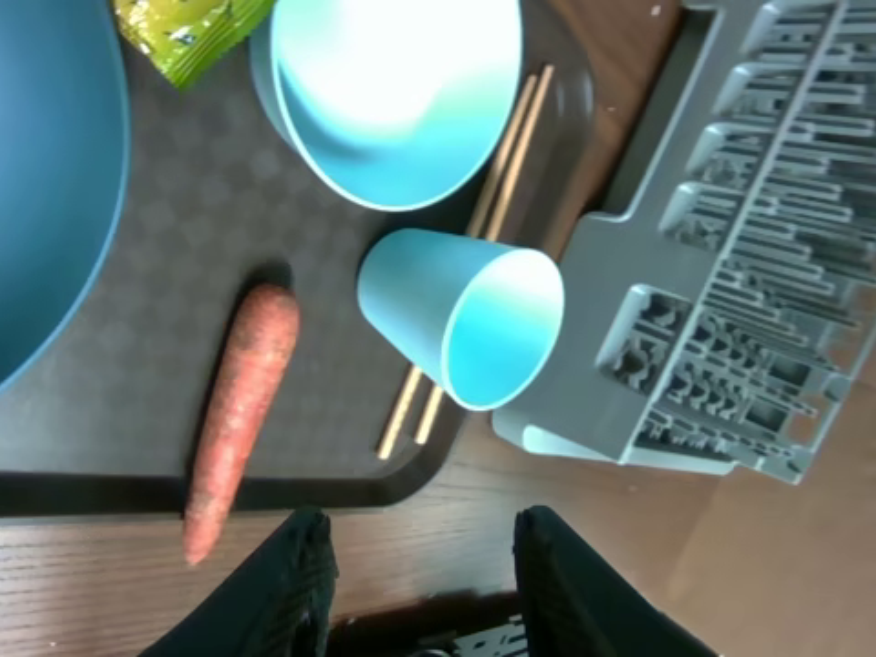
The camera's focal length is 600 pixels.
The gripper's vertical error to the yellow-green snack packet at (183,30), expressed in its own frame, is 0.075 m up.
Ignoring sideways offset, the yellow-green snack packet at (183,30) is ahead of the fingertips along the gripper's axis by 0.139 m.
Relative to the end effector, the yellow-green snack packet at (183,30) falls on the left.
